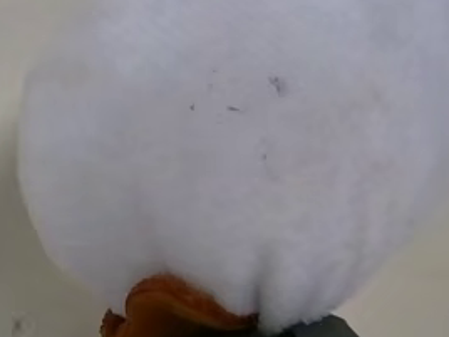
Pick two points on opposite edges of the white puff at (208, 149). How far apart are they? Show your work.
Actual size ≈ 5.2 cm
Edge pixels: (84, 29), (356, 291)
Size in the image = sqrt((356 - 84)^2 + (291 - 29)^2) = 378 px
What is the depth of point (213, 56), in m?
0.084
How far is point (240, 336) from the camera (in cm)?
7.7
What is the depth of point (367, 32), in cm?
9.0
